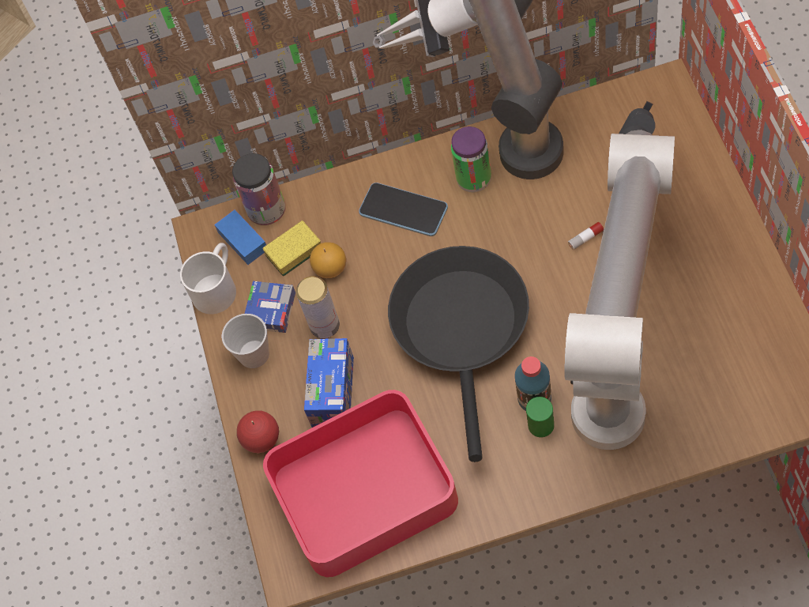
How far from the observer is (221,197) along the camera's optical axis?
2.913 metres

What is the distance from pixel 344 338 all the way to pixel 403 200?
327 mm

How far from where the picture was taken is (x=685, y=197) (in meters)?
2.525

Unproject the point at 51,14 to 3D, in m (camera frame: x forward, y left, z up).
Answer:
(3.842, 0.944, 0.773)

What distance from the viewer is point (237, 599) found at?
300.6 cm

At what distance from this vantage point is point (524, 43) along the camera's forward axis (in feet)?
7.647

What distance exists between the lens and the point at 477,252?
2479 mm

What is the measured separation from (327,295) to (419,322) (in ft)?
0.600

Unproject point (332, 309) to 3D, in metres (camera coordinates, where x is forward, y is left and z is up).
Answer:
(2.421, 0.122, -0.010)

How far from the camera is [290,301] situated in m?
2.502

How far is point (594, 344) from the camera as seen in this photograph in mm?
1912

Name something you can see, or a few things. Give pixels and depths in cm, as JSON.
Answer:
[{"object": "bottle", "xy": [532, 381], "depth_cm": 228.1}, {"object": "battery", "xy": [585, 235], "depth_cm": 249.3}]

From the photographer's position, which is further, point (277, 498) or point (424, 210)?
point (424, 210)

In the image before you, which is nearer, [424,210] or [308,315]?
[308,315]

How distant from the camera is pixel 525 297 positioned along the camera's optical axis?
95.36 inches

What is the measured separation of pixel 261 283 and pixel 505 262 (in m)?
0.428

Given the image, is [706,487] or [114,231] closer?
[706,487]

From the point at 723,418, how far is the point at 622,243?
421 millimetres
